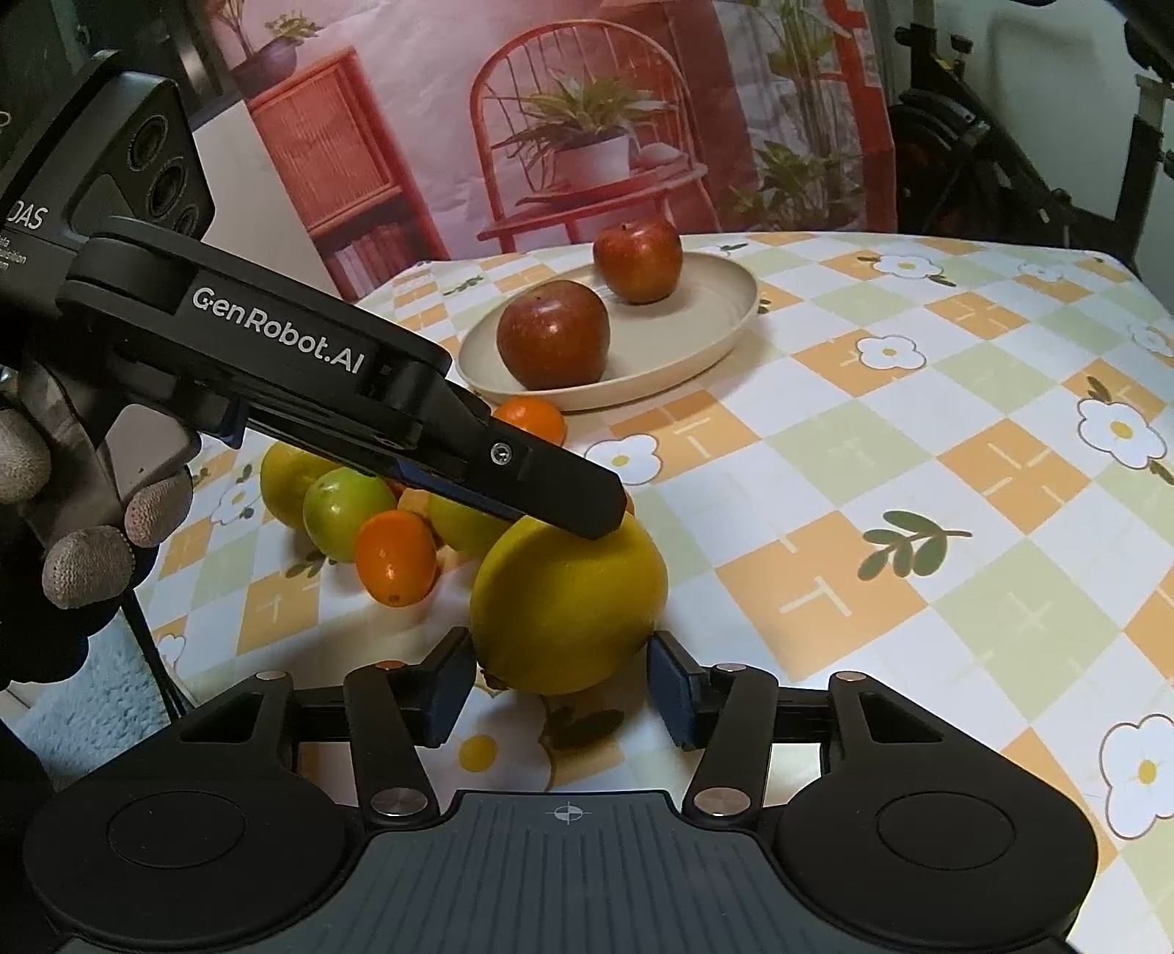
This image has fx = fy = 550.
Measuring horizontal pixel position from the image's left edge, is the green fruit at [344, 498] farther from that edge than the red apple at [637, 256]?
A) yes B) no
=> B
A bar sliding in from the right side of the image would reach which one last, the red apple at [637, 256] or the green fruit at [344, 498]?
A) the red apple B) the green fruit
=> B
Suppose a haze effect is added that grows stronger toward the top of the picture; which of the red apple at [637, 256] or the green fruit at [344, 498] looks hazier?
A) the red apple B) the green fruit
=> A
